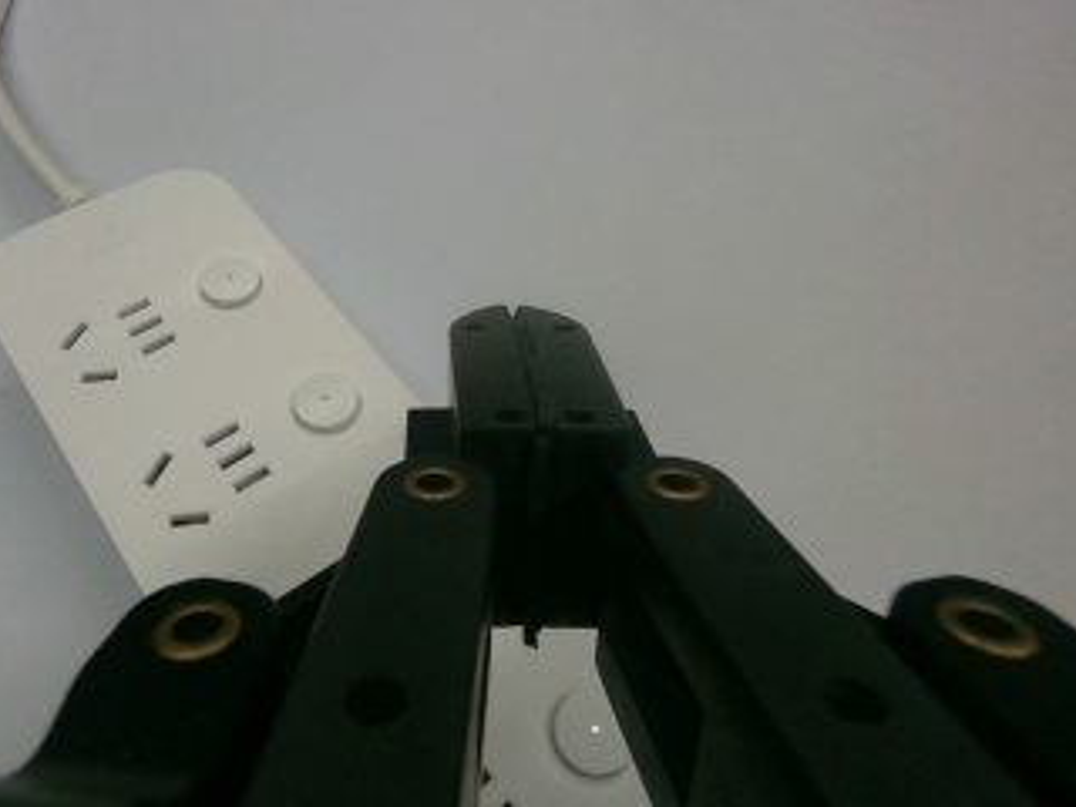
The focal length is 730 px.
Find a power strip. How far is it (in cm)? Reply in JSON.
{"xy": [186, 405], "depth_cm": 15.8}
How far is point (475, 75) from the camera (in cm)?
27.8
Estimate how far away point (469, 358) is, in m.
0.099
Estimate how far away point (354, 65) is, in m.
0.278
